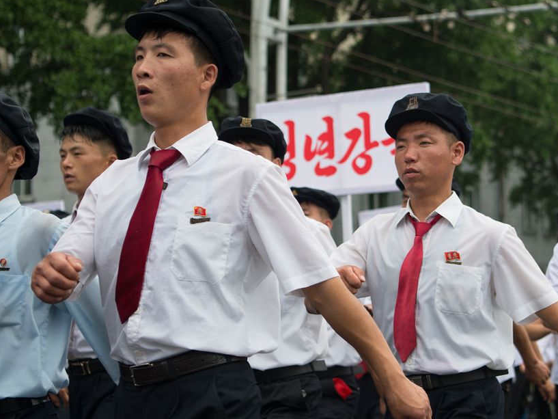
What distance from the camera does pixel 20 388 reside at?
457 centimetres

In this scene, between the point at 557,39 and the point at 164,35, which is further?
the point at 557,39

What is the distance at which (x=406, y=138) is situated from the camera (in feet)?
18.0

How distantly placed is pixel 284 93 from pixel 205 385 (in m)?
16.5

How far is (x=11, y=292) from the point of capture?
4.68 metres

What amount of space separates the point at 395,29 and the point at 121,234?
21193 millimetres

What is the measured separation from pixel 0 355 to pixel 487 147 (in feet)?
69.9

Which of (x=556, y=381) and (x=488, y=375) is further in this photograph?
(x=556, y=381)

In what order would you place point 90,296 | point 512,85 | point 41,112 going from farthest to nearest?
point 512,85 > point 41,112 > point 90,296

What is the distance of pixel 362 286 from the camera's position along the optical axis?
5469mm

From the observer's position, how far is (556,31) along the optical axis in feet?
100

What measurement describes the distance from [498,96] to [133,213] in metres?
24.0

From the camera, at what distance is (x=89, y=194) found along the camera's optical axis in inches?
165

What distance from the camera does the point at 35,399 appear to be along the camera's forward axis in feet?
15.1

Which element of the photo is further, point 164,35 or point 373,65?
point 373,65

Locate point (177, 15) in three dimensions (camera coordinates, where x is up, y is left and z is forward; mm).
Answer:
(634, 329, 3970)

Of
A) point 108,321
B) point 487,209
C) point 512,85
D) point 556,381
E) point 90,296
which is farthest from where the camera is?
point 487,209

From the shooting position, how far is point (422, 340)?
5159 millimetres

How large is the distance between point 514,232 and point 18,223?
215 centimetres

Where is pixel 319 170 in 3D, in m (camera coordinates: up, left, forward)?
(0.40, -0.42, 12.17)

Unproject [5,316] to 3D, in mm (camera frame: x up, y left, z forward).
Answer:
(-407, 1040, 4649)

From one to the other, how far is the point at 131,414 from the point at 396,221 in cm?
203

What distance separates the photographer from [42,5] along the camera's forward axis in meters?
19.4
